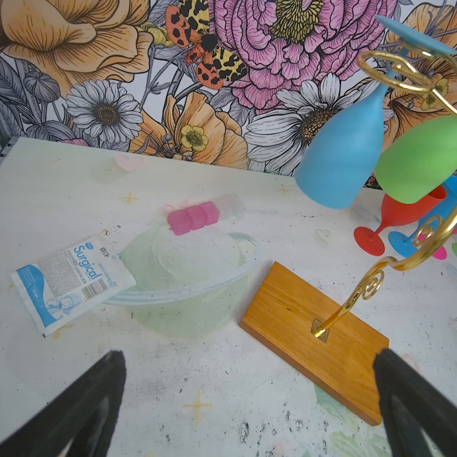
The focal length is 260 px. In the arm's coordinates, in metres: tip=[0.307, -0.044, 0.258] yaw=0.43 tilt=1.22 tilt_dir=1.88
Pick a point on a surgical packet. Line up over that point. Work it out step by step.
Surgical packet: pixel (63, 284)
Going straight down, the gripper lands at: (183, 433)
Offset right in the picture ≈ -0.175 m
Offset up in the picture ≈ 0.139 m
Picture right, in the arm's axes = (cos(yaw), sin(yaw)) = (cos(0.43), sin(0.43)) = (0.909, 0.417)
Picture up, in the arm's axes = (-sin(yaw), cos(yaw)) = (-0.417, 0.909)
Move = offset right · picture right + offset up · picture up = -0.175 · (0.909, 0.417) + 0.139 · (-0.417, 0.909) = (-0.217, 0.053) m
Target = tip + move = (0.307, -0.044) + (-0.217, 0.053) = (0.090, 0.009) m
Distance to move = √((-0.217)² + 0.053²) = 0.223 m
Lined up already (within 0.02 m)? 0.223 ≥ 0.02, so no
